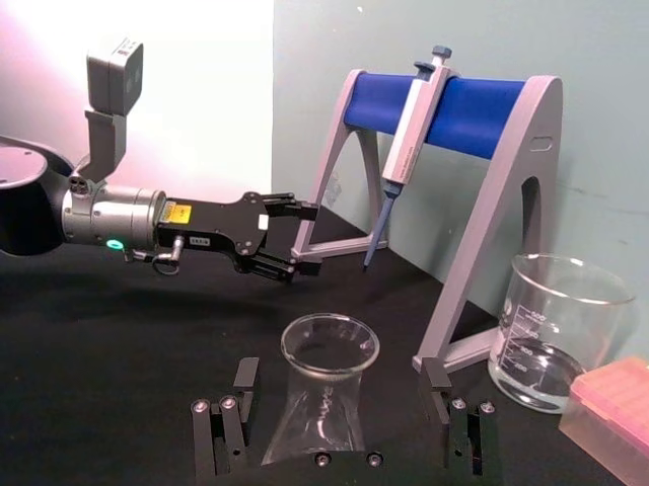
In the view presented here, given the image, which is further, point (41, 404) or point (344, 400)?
point (41, 404)

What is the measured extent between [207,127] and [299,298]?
2.205 ft

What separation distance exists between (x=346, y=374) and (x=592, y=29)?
388 millimetres

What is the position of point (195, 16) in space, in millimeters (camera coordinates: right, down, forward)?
(-287, -514, 896)

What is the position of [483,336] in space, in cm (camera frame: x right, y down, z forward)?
(17.1, 9.9, 42.1)

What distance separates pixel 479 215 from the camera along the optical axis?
34.0 cm

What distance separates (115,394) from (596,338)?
391 millimetres

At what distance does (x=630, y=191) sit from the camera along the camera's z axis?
34.4 centimetres

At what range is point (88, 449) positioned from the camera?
279 mm

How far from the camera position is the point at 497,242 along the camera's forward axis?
1.553ft

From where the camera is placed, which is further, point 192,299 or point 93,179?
point 192,299

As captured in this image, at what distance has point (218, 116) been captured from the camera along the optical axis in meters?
1.00

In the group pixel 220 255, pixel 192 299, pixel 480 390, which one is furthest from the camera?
pixel 220 255

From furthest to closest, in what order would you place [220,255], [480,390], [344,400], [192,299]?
1. [220,255]
2. [192,299]
3. [480,390]
4. [344,400]

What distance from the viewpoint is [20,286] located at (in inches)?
18.66

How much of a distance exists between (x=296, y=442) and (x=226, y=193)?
961mm

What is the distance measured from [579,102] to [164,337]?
1.515 feet

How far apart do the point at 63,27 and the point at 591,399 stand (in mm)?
1062

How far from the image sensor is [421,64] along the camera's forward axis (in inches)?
14.79

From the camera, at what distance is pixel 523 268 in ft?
1.22

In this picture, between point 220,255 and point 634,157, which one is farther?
point 220,255

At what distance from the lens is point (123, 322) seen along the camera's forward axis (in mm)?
420

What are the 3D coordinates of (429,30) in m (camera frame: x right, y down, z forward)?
(0.143, -0.283, 0.527)
